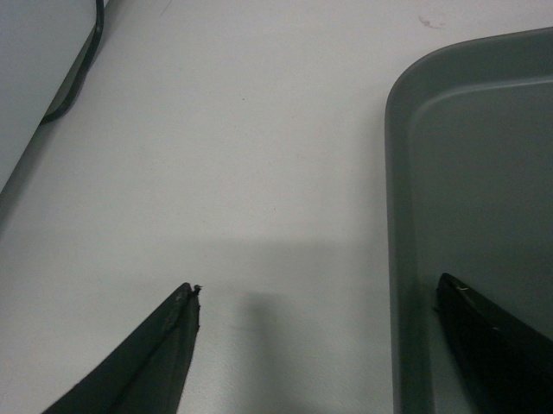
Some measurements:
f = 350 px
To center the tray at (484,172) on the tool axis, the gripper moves 61 millimetres to the right and 22 millimetres up.
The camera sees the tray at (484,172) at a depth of 119 millimetres.
